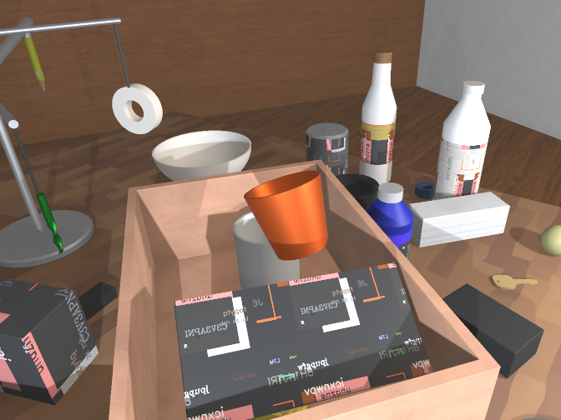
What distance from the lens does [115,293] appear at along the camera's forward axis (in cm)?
56.3

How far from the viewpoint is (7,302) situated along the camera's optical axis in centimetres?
43.0

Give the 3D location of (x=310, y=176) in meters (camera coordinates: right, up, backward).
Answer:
(0.033, 0.038, -0.487)

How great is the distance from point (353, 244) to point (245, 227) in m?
0.143

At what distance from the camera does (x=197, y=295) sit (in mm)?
557

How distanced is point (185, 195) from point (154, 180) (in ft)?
1.012

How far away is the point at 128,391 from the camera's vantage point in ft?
1.001

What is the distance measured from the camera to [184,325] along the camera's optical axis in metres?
0.328

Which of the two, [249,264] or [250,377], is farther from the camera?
[249,264]

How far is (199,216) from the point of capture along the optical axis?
60.1cm

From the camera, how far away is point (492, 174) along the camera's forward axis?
8.335 ft

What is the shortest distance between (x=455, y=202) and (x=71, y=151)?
0.836 m

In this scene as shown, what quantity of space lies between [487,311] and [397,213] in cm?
14.5

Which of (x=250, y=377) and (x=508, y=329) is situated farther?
(x=508, y=329)

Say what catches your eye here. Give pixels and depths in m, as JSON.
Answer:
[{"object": "bottle", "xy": [462, 145], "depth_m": 0.635}, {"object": "marker", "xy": [34, 59], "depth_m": 0.698}]

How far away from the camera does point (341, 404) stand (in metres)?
0.280

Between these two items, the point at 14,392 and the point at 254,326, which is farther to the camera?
the point at 14,392

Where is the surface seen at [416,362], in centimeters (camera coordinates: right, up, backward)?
(10.7, -12.0, -34.0)
